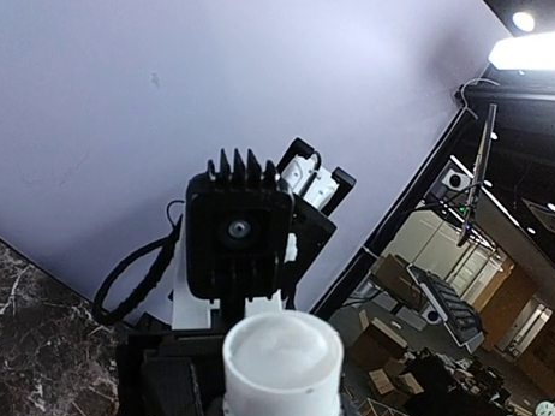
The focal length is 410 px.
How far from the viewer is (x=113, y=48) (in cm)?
64.4

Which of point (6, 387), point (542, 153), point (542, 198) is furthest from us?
point (542, 198)

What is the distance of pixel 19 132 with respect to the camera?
652mm

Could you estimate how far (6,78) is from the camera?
623 millimetres

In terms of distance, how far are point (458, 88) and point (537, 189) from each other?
4.57 m

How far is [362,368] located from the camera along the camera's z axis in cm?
354.8

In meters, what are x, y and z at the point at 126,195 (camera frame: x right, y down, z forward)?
(-0.272, -0.022, 0.712)

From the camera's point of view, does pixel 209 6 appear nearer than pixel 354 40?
Yes

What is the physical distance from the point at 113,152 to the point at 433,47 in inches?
24.84

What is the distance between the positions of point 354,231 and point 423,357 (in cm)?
322.8

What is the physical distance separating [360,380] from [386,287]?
2836 millimetres

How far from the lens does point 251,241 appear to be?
0.488 ft

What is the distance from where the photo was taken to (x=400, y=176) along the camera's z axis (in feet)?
2.55

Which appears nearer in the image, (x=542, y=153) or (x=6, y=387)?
(x=6, y=387)

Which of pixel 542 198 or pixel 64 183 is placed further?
pixel 542 198

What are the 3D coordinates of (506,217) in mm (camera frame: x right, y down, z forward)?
(3299, 150, 5334)

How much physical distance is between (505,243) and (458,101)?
5353 millimetres

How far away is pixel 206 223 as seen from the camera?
0.465ft

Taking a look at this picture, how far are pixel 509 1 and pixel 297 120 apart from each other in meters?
2.03

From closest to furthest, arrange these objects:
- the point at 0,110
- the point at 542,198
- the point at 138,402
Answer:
the point at 138,402 < the point at 0,110 < the point at 542,198

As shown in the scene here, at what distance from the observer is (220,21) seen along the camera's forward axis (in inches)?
25.94

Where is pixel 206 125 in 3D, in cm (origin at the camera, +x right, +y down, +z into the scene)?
(-12.4, -14.3, 70.2)

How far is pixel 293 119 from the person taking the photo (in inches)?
28.38
